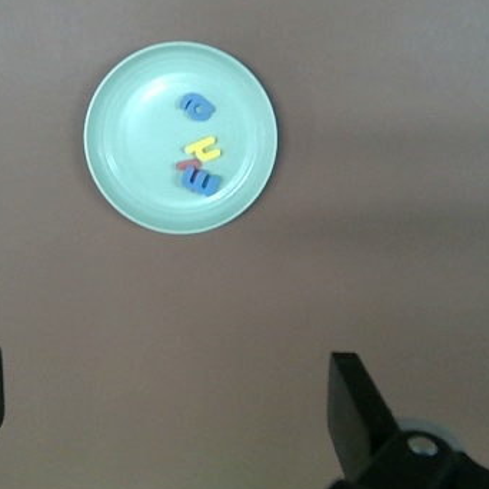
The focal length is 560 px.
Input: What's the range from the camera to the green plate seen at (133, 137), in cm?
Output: 59.5
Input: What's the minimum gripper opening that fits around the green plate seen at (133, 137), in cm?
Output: 20.2
